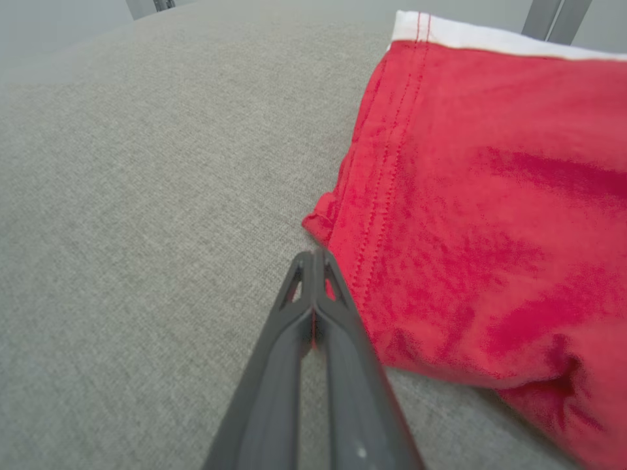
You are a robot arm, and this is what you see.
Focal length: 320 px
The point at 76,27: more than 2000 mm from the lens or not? No
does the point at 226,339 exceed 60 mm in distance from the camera Yes
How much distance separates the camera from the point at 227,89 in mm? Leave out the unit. 224
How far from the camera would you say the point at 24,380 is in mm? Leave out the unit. 119
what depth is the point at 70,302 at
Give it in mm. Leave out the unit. 135
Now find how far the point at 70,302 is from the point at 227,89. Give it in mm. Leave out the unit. 166
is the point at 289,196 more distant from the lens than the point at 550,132 Yes
